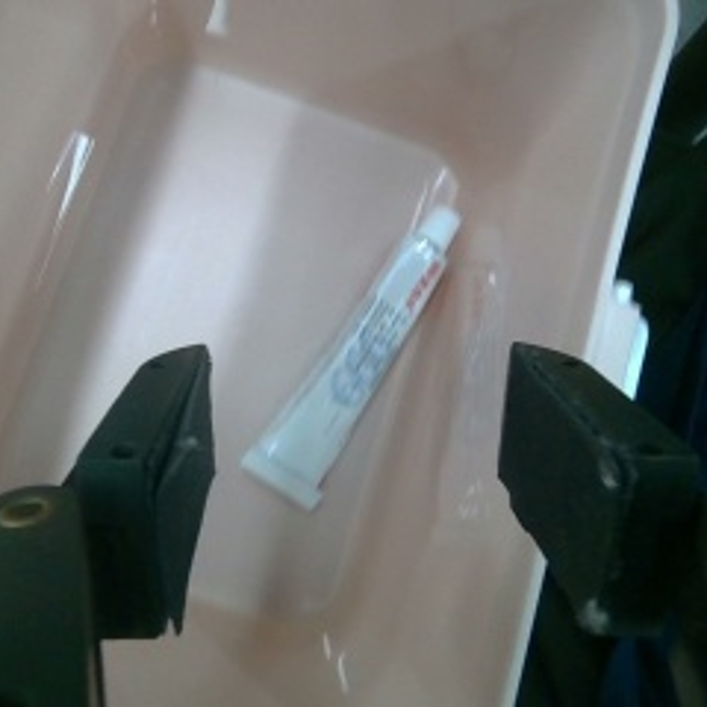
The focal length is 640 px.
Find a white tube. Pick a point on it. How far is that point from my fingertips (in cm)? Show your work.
Where the fingertips would meet: at (352, 396), depth: about 11.4 cm
White tube: at (357, 352), depth: about 25.3 cm
Forward = object depth - fingertip depth = 25.3 - 11.4 = 13.9 cm
Right of the fingertips: about 1.4 cm
Down from the fingertips: about -0.8 cm
Straight-line distance = sqrt(forward^2 + right^2 + down^2) = sqrt(13.9^2 + 1.4^2 + (-0.8)^2) = 14.0 cm
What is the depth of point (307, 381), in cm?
25.7
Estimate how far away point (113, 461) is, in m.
0.072
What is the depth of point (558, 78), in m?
0.199
